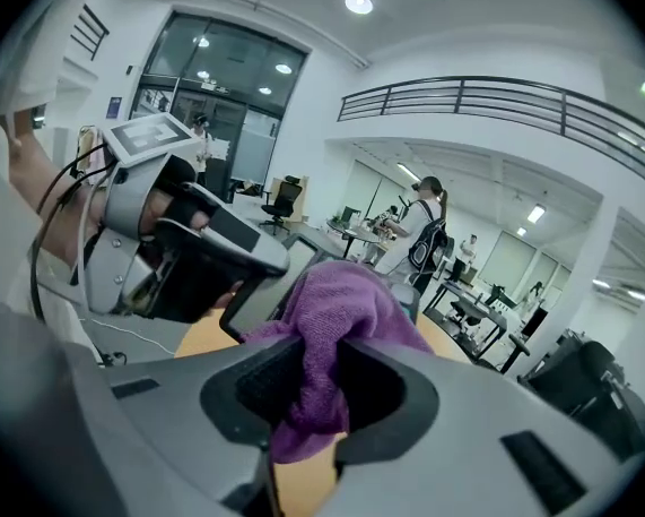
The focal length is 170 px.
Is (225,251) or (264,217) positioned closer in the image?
(225,251)

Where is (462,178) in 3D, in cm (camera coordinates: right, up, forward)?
(311.4, 174.8, 291.3)

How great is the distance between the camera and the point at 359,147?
4.36 metres

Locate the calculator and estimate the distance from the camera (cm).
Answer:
(269, 290), 13.1 cm

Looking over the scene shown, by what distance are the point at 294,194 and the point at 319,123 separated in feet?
7.12

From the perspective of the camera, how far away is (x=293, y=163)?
390.8 centimetres

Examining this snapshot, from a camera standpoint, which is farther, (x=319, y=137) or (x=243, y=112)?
(x=319, y=137)

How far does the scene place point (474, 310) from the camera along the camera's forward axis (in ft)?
5.28

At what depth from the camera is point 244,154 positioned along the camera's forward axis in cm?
345.1

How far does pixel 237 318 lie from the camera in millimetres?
117

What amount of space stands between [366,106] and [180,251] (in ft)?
14.81

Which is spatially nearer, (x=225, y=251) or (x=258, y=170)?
(x=225, y=251)

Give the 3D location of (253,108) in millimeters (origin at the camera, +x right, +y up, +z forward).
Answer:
(-1588, 3429, 2937)

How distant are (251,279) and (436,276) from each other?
5708mm

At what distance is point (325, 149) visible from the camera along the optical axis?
4.06 meters

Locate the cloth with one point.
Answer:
(333, 321)

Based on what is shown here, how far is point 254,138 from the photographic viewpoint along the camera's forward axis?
335.8cm

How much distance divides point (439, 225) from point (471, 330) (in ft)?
6.58

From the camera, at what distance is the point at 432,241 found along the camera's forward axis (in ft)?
3.75
